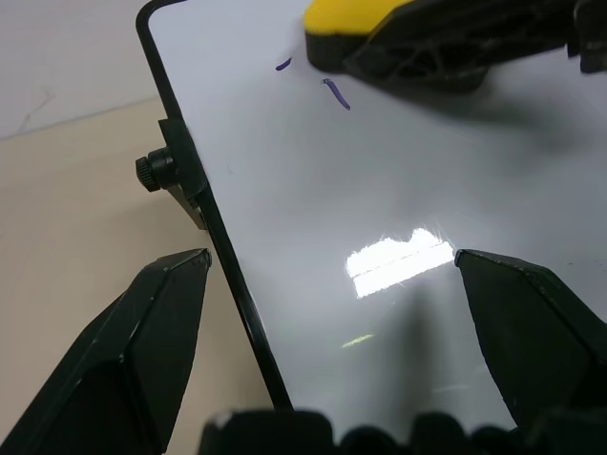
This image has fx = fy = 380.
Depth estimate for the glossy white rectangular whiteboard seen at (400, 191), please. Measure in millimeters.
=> 132 millimeters
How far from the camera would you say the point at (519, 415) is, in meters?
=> 0.076 meters
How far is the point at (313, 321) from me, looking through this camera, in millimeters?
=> 114 millimeters
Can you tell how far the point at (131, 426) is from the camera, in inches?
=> 2.6 inches
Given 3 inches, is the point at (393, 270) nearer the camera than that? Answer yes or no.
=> no
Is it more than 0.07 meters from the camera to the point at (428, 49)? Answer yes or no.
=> yes
